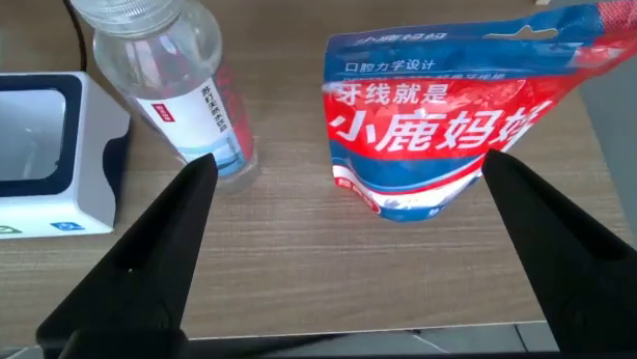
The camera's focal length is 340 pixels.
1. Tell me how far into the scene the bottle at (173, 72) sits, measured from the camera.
around 15.5 cm
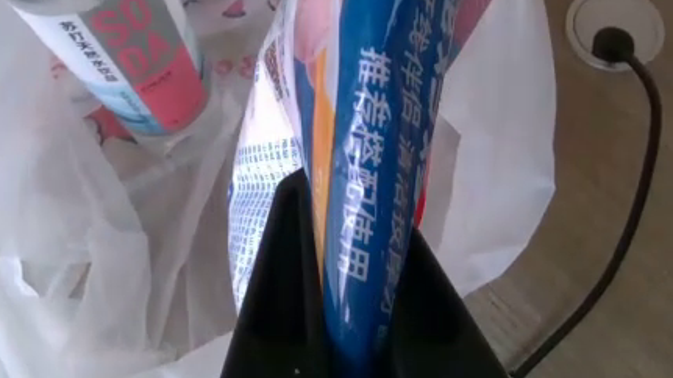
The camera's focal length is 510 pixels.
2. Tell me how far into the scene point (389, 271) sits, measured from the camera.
around 7.6 cm
